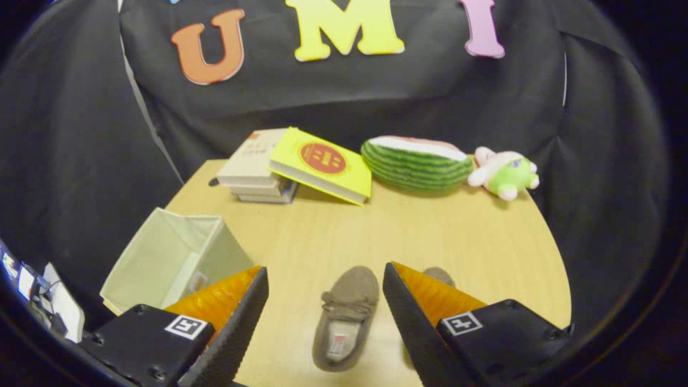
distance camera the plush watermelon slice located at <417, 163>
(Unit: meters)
0.537
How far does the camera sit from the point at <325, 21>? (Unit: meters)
0.557
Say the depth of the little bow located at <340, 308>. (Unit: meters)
0.306
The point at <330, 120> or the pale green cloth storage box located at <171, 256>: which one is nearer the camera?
pale green cloth storage box located at <171, 256>
